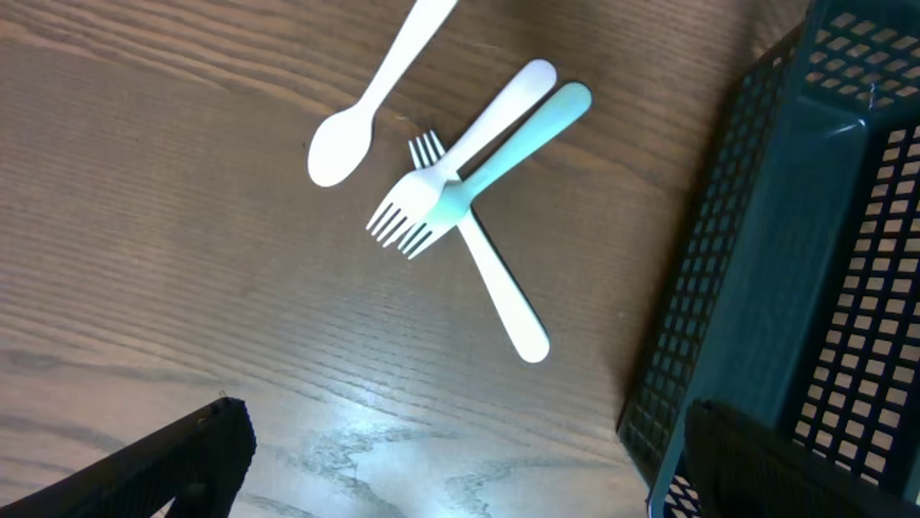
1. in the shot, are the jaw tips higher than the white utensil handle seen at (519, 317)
No.
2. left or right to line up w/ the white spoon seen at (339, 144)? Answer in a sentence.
Relative to the gripper, the white spoon seen at (339, 144) is on the left.
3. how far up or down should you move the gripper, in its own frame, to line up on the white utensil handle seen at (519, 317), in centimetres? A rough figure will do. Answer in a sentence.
The up/down offset of the white utensil handle seen at (519, 317) from the tool axis, in the tool frame, is 10 cm down.
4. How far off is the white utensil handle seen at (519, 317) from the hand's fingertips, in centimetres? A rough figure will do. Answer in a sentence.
The straight-line distance between the gripper tips and the white utensil handle seen at (519, 317) is 21 cm.
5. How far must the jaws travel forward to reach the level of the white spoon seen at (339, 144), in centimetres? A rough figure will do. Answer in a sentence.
Measured along the approach axis, the fingertips are short of the white spoon seen at (339, 144) by 23 cm.
